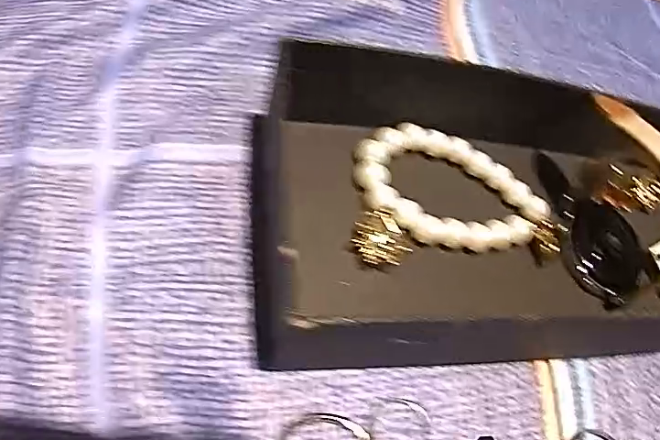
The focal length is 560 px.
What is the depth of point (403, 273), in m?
0.187
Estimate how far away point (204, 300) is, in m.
0.167
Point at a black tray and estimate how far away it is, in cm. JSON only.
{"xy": [476, 318], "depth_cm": 13.8}
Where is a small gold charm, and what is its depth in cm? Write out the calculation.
Position in the image: (379, 240)
Edges: (360, 217), (396, 263)
Size in pixels = √((396 − 360)² + (263 − 217)²) = 58 px
Physical size ≈ 2.0 cm
Distance = focal length × physical size ÷ size in pixels = 560 × 2.0 ÷ 58 = 19.3 cm
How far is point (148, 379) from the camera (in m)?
0.154
